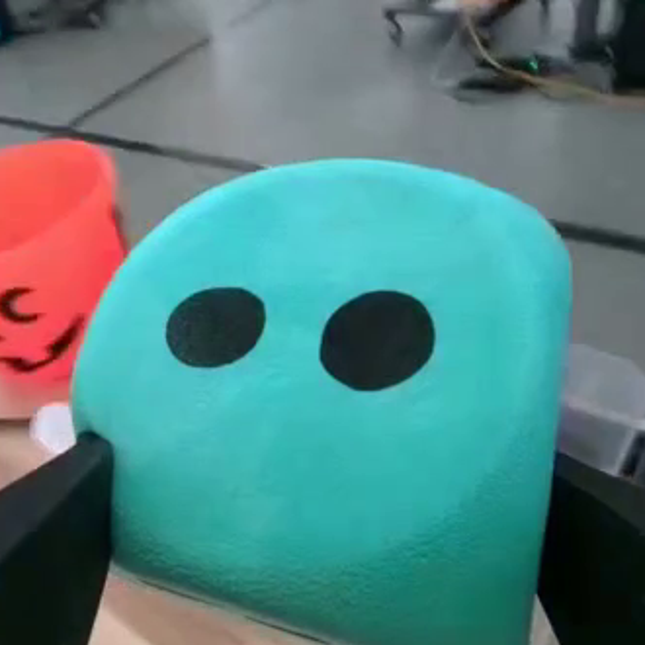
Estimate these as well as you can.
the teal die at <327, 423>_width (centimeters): 7.3
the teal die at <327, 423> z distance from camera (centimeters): 8.9
